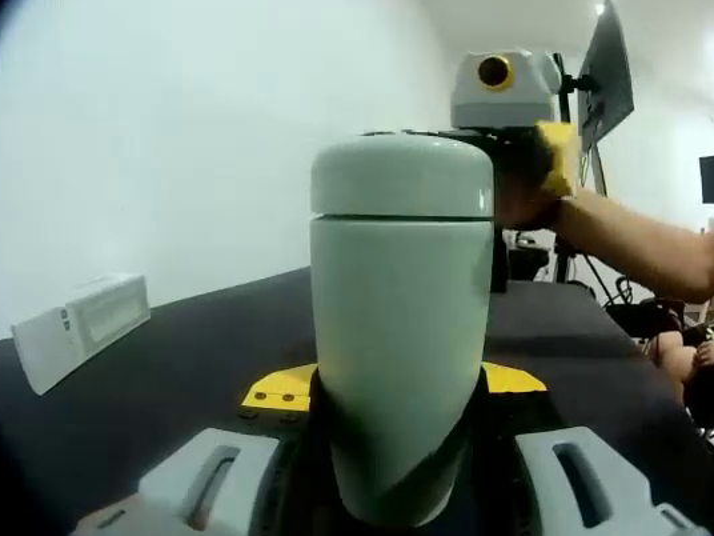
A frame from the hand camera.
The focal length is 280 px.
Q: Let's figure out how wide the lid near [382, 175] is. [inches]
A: 0.8
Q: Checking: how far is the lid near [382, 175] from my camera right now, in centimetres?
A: 6.6
